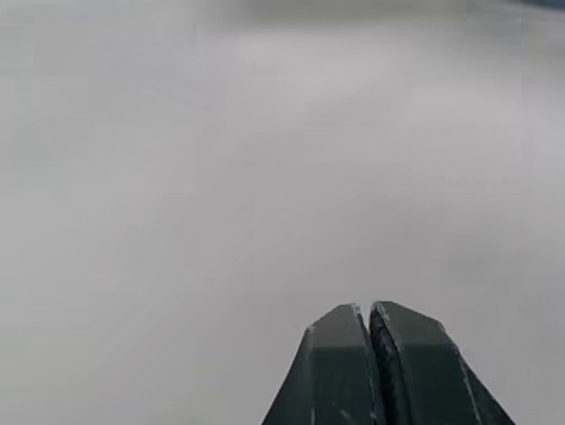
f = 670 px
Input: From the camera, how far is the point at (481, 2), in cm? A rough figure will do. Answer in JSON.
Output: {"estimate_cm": 41}
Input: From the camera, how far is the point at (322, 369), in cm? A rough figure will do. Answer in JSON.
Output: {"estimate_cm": 7}
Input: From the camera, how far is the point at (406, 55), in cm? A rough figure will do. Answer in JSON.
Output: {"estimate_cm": 34}
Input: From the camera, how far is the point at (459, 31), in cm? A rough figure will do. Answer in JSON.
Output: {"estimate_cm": 37}
